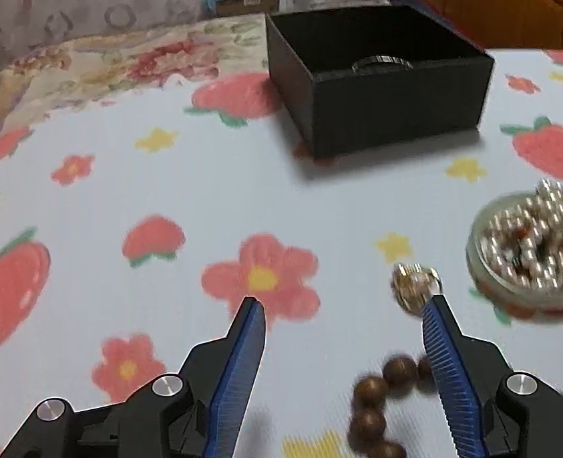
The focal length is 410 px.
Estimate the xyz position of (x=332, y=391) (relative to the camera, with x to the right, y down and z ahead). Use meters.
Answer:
(0.019, 0.065, 0.154)

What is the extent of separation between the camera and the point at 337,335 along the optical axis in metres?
0.17

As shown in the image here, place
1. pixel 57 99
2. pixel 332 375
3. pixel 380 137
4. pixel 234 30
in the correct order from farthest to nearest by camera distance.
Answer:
pixel 234 30, pixel 57 99, pixel 380 137, pixel 332 375

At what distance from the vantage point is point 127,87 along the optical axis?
0.98 metres

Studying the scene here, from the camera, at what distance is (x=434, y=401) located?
14.6 cm

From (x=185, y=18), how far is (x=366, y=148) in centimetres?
197.2

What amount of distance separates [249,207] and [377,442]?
141 millimetres

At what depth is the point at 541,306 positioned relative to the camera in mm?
158

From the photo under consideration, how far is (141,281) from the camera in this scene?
0.20 m

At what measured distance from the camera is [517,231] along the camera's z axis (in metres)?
0.18

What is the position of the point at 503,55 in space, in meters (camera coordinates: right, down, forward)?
(0.229, -0.183, 0.359)

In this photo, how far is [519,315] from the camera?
0.542ft

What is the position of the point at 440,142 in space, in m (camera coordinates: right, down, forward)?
(0.107, -0.059, 0.259)

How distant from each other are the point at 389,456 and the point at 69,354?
14.6 cm

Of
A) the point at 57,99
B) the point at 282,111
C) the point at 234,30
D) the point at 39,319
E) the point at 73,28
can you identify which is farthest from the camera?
the point at 73,28

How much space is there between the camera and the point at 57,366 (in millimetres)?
167

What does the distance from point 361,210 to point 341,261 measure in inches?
1.45

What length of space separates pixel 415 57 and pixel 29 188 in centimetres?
32.8

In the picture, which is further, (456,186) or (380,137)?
(380,137)

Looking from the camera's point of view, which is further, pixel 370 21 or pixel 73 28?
pixel 73 28

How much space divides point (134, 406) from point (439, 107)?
24.3 centimetres

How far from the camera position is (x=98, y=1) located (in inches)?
65.25

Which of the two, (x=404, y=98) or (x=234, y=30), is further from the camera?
(x=234, y=30)
